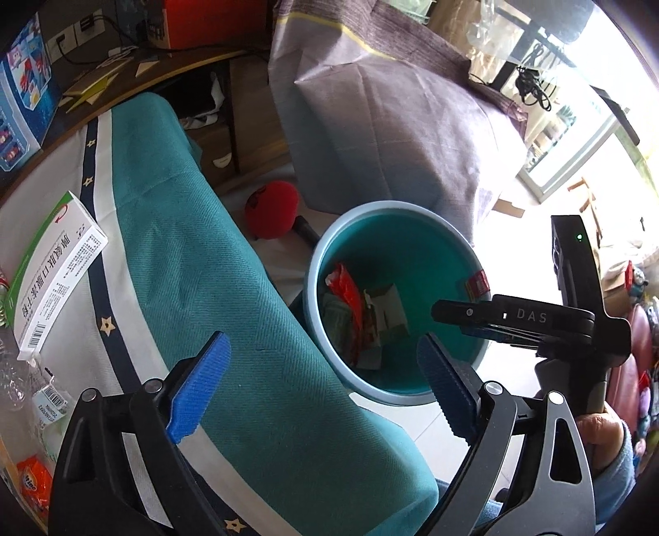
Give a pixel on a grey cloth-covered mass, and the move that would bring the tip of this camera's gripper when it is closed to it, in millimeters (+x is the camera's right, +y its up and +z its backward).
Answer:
(391, 107), offset (104, 274, -184)

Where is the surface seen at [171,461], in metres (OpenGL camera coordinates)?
(-0.037, -0.048, -0.040)

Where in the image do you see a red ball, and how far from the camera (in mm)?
(271,210), 626 mm

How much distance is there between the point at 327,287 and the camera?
0.339 m

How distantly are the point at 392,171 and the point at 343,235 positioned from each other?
0.135 meters

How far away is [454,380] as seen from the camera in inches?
2.94

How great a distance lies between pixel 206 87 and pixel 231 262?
1.442 feet

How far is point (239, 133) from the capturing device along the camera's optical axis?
0.476 meters

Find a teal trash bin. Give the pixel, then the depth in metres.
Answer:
[429, 257], 0.346 metres

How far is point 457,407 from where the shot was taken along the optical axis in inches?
2.73

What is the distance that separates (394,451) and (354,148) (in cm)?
37.6

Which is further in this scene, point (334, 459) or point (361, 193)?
point (361, 193)

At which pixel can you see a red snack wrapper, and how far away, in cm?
(348,292), 33.6 cm

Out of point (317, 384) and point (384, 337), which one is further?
point (384, 337)

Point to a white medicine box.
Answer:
(54, 271)

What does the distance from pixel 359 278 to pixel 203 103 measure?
1.532 feet

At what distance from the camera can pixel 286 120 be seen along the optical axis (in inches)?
15.81

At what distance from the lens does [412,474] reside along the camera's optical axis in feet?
0.462

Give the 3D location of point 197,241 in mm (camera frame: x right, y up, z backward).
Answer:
(-98, 21, -180)

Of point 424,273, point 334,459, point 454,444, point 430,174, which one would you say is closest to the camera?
point 334,459

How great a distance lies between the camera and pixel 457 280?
317 millimetres

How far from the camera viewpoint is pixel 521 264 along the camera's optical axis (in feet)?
2.938
